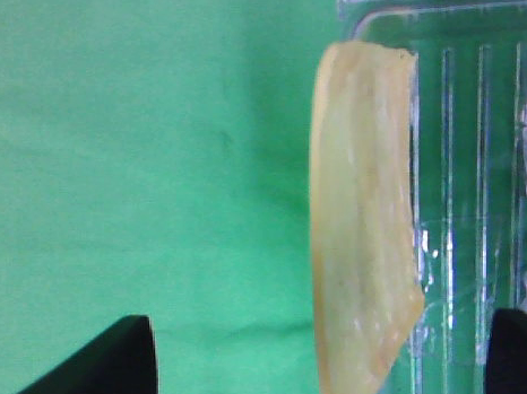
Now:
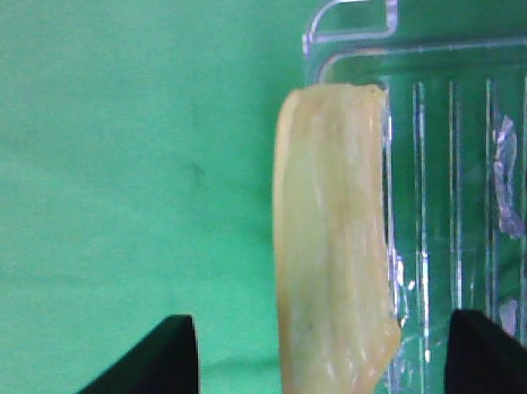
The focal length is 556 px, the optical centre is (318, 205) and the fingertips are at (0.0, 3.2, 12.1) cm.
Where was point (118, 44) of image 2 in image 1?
[149, 10]
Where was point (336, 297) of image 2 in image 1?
[365, 258]
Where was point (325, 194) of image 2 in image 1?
[356, 155]
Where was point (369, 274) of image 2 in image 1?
[395, 240]
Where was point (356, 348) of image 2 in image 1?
[382, 310]
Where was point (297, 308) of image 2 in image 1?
[330, 265]
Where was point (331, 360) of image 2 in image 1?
[360, 318]
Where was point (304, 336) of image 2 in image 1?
[336, 293]
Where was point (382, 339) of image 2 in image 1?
[407, 304]
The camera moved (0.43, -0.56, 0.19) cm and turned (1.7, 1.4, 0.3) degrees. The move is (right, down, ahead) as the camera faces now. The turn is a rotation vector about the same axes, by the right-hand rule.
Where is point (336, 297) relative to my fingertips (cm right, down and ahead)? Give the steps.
In image 1: (365, 258)
Lens distortion: small
With the camera's turn undone = (365, 258) rotated by (-1.7, -1.4, -0.3) degrees = (352, 274)
Shift in y = 274 - 297 = -23 px
Pixels from centre = 274 - 205 = 69 px
Depth = (focal length · move down - pixels from centre · move ahead) / shift = (556 · (-0.56) - 69 · 0.19) / (-23) = (-311.36 - 13.11) / (-23) = -324.47 / (-23) = 14.1 cm
Right of the camera = (x - centre x) · depth / focal length = (336 - 318) · 14.1 / 556 = 0.5 cm
Down from the camera = (y - centre y) · depth / focal length = (297 - 205) · 14.1 / 556 = 2.3 cm
From the fingertips = (right, down, depth) - fingertips = (0.5, 2.3, 14.1) - (0.0, 3.2, 12.1) = (0.5, -0.9, 2.0) cm
Would the fingertips close on that exact spot? no
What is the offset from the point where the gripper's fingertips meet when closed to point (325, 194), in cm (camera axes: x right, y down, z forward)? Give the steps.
In image 1: (356, 155)
Lens distortion: small
With the camera's turn undone = (356, 155) rotated by (-1.7, -1.4, -0.3) degrees = (342, 171)
Shift in y = 171 - 194 = -23 px
Pixels from centre = 171 - 205 = -34 px
Depth = (focal length · move down - pixels from centre · move ahead) / shift = (556 · (-0.56) - (-34) · 0.19) / (-23) = (-311.36 - (-6.46)) / (-23) = -304.9 / (-23) = 13.3 cm
Right of the camera = (x - centre x) · depth / focal length = (325 - 318) · 13.3 / 556 = 0.2 cm
Down from the camera = (y - centre y) · depth / focal length = (194 - 205) · 13.3 / 556 = -0.3 cm
From the fingertips = (right, down, depth) - fingertips = (0.2, -0.3, 13.3) - (0.0, 3.2, 12.1) = (0.2, -3.5, 1.2) cm
Would the fingertips close on that exact spot? no
